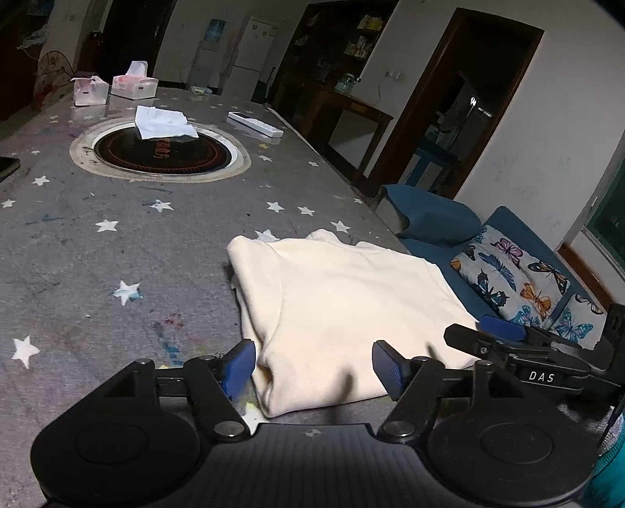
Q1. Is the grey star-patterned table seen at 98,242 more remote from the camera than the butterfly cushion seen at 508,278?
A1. nope

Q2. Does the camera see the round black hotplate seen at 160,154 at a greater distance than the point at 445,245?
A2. nope

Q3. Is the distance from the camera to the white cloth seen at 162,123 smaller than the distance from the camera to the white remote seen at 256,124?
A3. yep

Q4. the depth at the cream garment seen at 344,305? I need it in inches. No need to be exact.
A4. 9 in or so.

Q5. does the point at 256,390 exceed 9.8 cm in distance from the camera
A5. yep

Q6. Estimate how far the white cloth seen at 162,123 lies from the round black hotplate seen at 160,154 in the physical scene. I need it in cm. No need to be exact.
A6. Estimated: 16 cm.

